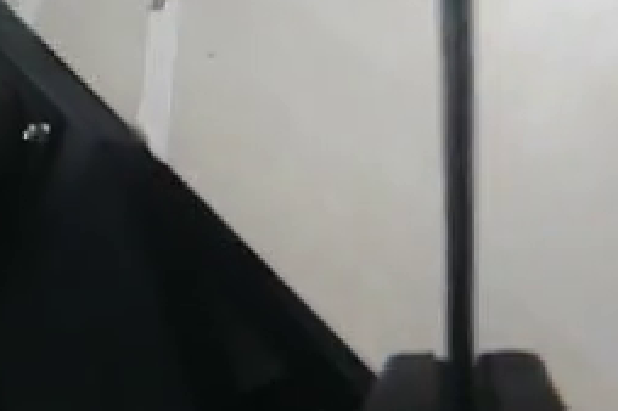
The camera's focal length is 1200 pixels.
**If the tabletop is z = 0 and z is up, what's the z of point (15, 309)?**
It's 1.9 centimetres up.

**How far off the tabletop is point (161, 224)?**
It's 0.0 centimetres up.

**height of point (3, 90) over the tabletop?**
Its height is 3.1 centimetres.

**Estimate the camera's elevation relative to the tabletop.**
It's 22.9 centimetres up.

